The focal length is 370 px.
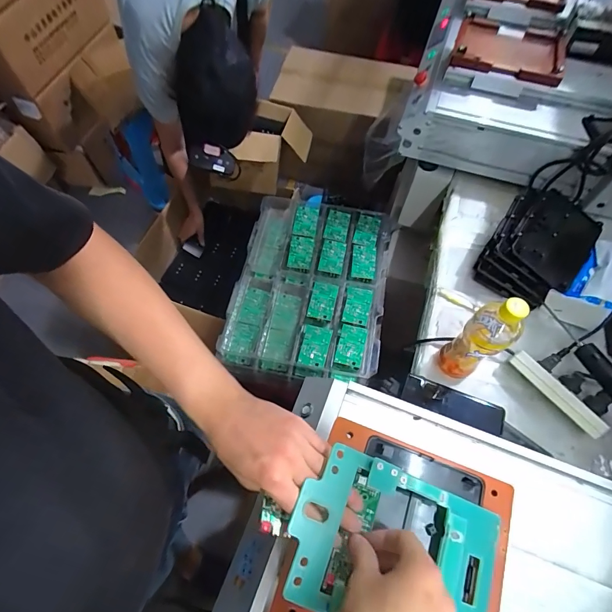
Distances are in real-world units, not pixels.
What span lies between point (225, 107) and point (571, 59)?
742 millimetres

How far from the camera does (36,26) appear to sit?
132.4cm

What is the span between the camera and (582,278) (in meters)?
0.672

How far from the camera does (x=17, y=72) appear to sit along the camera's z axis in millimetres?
1282

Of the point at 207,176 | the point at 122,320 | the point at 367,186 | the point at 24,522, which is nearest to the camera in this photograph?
the point at 24,522

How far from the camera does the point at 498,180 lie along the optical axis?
853 mm

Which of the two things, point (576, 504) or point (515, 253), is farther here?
point (515, 253)

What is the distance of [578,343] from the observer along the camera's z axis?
633mm

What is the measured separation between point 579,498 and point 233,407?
1.427ft

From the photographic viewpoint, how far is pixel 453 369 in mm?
619

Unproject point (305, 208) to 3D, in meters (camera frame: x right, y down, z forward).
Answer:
(-0.003, -0.267, 1.021)

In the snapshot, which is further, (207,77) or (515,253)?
(207,77)

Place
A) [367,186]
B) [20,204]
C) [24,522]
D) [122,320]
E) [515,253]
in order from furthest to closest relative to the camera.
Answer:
[367,186]
[515,253]
[122,320]
[20,204]
[24,522]

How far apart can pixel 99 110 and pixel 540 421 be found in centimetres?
179.9

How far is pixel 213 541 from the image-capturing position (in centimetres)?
112.9

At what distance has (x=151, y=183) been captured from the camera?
1.638 metres

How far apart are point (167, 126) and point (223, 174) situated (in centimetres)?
27.3

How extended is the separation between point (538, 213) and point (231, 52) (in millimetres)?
659

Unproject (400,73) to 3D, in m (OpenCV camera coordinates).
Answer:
(0.417, -1.026, 1.667)

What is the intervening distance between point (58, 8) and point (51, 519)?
6.024 ft

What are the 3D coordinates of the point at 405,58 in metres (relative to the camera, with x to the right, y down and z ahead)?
(0.402, -0.998, 1.525)

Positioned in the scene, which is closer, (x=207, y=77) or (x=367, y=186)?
(x=207, y=77)

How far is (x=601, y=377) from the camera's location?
597mm
